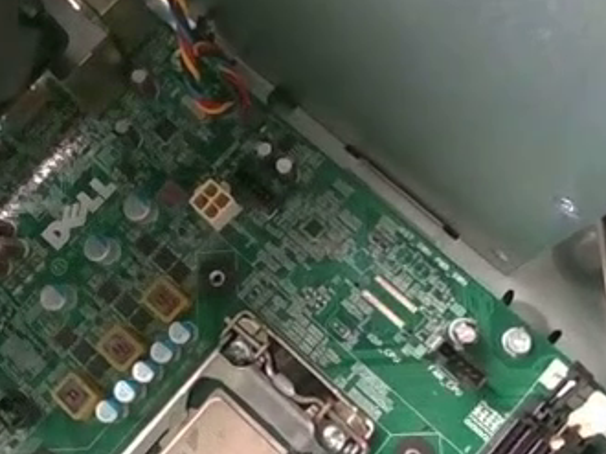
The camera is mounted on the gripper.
Tell me how far into the scene the surface at column 235, row 85 sits, measured from the camera. (in inches) Reply in plain English. From the viewpoint of this photo, the surface at column 235, row 85 is 9.0 inches away.
At what distance from the camera does the surface at column 314, row 81 appear in inches? Reply in plain English. The surface at column 314, row 81 has a depth from the camera of 8.1 inches.
Tell me how far it is between the surface at column 425, row 423 and the surface at column 370, row 326. (in inches) Reply in plain English. The straight-line distance between the surface at column 425, row 423 and the surface at column 370, row 326 is 1.2 inches.
Distance of the surface at column 241, row 170 from the lens in inches? Reply in plain English. The camera sees the surface at column 241, row 170 at a depth of 8.3 inches.
How far does the surface at column 425, row 423 lie from the point of view of this shot in inches? Reply in plain English. The depth at the surface at column 425, row 423 is 8.1 inches.
Tell me how far into the scene the surface at column 261, row 317 sits, measured from the camera. (in inches) Reply in plain English. In this image, the depth of the surface at column 261, row 317 is roughly 8.4 inches.
Less than 6 inches from the camera: is that where the surface at column 314, row 170 is? No
what's the real distance the surface at column 241, row 170 to the surface at column 261, row 317
(in inches) Reply in plain English. The surface at column 241, row 170 and the surface at column 261, row 317 sit about 1.7 inches from each other.
